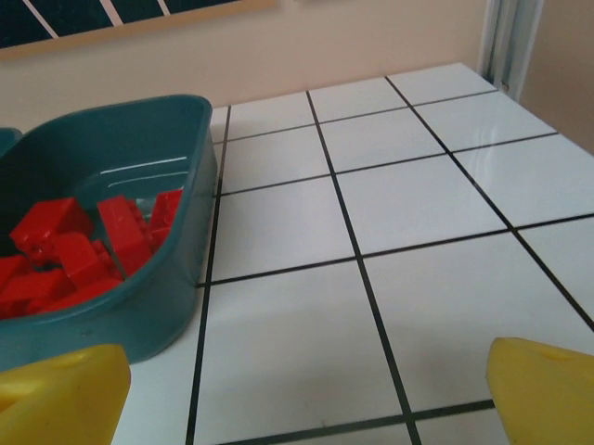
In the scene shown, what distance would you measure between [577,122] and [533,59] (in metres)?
0.103

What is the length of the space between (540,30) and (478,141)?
0.621ft

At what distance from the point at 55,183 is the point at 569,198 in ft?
1.341

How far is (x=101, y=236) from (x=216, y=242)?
0.321 ft

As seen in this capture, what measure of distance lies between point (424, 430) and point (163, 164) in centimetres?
30.7

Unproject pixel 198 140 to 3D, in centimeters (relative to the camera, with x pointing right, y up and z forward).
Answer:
(-6.8, 5.9, 25.2)

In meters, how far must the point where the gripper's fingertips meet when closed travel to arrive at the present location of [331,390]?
0.094

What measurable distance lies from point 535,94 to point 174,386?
1.520ft

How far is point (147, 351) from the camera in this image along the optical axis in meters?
0.195

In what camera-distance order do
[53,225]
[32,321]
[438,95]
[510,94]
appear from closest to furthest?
1. [32,321]
2. [53,225]
3. [438,95]
4. [510,94]

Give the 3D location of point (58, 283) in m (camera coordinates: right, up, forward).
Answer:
(-0.139, -0.033, 0.213)

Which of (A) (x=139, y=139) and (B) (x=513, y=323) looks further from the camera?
(A) (x=139, y=139)

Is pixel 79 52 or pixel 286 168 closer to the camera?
pixel 286 168

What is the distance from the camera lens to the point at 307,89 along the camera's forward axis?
463mm

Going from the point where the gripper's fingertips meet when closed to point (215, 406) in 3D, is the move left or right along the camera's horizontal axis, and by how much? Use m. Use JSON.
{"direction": "left", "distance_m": 0.042}

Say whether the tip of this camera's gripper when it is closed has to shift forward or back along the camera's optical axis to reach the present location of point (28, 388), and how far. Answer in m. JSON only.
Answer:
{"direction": "back", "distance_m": 0.024}

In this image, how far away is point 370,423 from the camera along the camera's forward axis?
16.1 centimetres

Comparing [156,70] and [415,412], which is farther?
[156,70]

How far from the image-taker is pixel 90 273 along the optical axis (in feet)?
0.723

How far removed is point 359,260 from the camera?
234mm

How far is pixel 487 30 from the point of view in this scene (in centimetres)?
43.5

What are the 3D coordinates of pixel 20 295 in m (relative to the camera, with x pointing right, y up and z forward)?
(-0.158, -0.039, 0.208)

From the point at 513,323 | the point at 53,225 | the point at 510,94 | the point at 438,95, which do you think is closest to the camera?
the point at 513,323

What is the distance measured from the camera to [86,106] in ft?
1.479

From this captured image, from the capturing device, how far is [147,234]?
0.801 feet

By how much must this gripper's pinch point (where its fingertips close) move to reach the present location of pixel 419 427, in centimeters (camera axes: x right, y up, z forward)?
(5.1, -5.3, 6.4)

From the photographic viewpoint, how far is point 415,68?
46.0 cm
